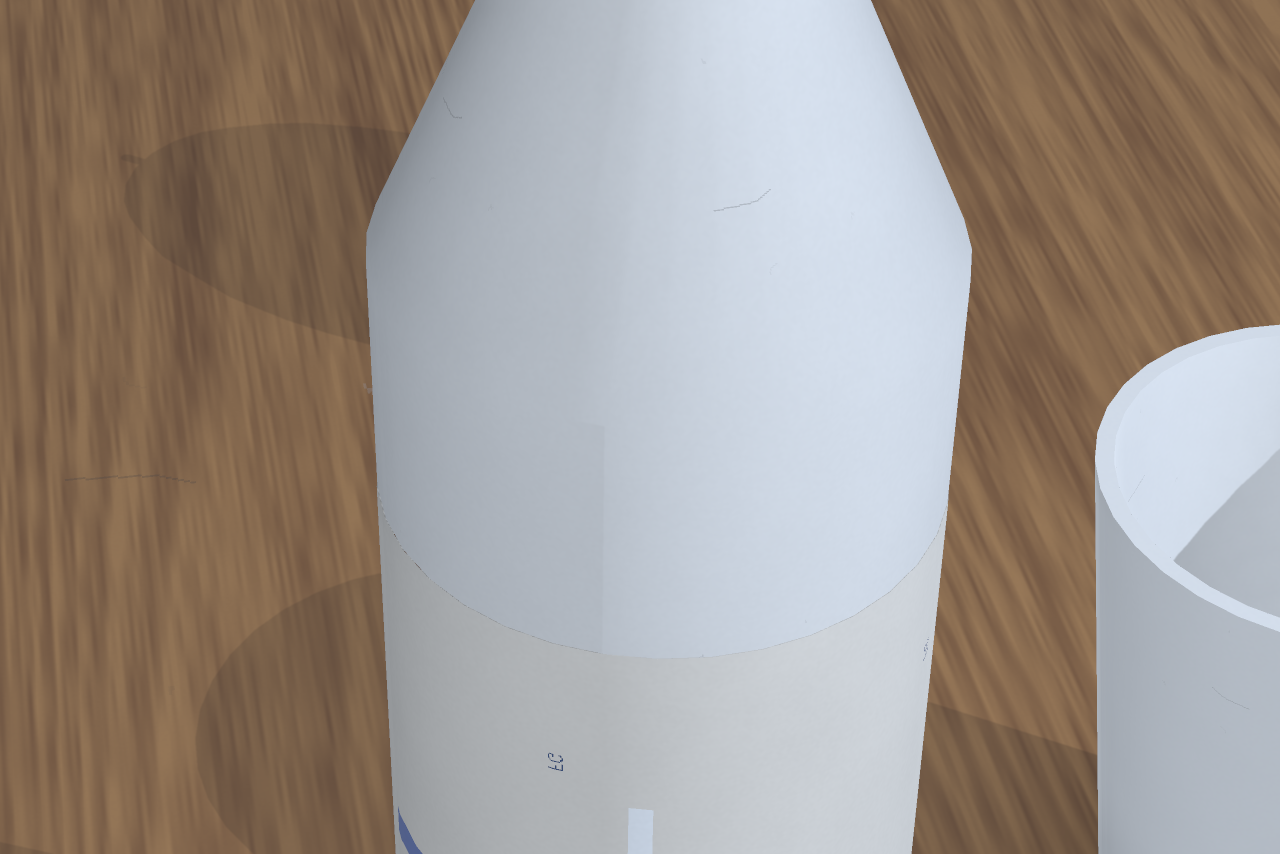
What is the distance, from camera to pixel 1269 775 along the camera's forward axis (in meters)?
0.464

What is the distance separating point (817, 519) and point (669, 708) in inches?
1.29

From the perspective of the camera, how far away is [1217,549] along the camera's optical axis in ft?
1.705

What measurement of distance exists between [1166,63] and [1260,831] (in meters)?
0.330

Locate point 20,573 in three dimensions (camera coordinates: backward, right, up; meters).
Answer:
(-0.603, -0.125, -0.030)

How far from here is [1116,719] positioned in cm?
48.9

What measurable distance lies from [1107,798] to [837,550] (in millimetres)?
159

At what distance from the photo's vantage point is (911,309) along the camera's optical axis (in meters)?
0.355

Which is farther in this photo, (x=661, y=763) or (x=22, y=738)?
(x=22, y=738)

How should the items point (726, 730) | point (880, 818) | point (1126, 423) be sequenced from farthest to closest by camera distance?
point (1126, 423) > point (880, 818) > point (726, 730)

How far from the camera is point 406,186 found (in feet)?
1.187

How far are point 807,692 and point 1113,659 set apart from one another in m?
0.118

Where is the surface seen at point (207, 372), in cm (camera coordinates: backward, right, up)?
(-65.6, -9.5, 1.2)

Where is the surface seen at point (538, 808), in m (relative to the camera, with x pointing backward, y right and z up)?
(-0.389, -0.013, -0.050)

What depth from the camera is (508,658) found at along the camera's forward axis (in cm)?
37.5

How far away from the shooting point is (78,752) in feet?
1.849

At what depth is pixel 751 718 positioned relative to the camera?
37.6cm

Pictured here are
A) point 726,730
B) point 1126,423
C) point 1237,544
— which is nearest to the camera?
point 726,730

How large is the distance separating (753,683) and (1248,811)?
13.2 centimetres

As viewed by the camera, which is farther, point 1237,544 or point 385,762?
point 385,762

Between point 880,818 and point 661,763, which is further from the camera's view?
point 880,818

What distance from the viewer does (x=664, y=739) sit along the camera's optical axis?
1.234ft

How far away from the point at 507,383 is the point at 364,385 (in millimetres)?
308
